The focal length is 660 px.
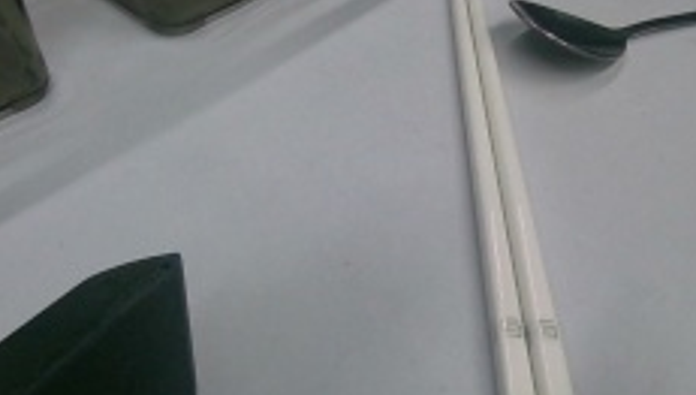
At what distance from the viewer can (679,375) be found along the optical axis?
0.143 m

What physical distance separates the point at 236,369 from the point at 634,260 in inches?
4.10

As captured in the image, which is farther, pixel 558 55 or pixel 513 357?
pixel 558 55

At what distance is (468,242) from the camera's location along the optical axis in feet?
0.551

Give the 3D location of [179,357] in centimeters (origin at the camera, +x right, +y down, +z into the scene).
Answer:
(-2.1, 2.1, 8.6)

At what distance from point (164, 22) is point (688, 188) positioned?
0.169m

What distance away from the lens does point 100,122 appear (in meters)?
0.192

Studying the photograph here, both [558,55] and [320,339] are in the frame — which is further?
[558,55]

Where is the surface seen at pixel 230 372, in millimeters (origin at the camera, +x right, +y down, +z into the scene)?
(-25, 38, 142)

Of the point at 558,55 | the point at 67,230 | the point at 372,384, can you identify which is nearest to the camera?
the point at 372,384

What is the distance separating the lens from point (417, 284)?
159mm

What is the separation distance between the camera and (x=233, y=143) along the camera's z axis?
0.189 metres

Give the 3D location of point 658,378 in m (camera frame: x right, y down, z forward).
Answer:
(0.073, 0.042, 0.142)

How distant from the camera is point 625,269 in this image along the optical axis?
0.164 meters

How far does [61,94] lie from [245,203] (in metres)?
0.067

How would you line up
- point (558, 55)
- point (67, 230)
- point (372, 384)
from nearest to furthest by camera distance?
point (372, 384)
point (67, 230)
point (558, 55)

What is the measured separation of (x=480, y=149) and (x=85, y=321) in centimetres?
13.5

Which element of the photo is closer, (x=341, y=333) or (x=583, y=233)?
(x=341, y=333)

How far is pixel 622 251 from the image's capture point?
167 mm

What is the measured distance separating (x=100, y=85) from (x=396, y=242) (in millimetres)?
100

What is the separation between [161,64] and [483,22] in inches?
4.31

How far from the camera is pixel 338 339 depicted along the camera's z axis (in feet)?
0.486

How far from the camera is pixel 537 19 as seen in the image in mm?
214
